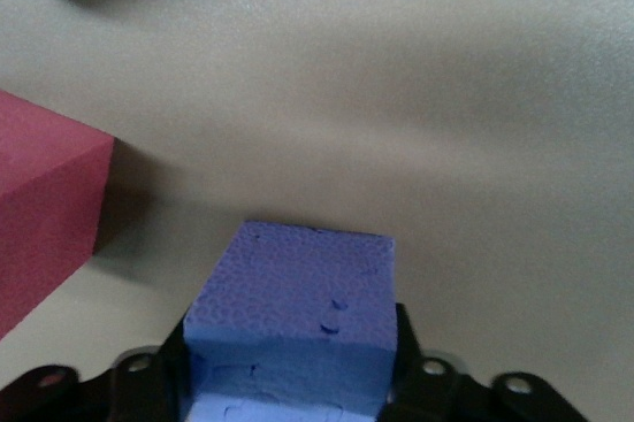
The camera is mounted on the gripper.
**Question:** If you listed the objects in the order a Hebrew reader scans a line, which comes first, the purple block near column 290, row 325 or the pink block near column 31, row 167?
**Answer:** The purple block.

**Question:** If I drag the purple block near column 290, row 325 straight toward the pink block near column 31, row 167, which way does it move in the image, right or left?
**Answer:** Left.

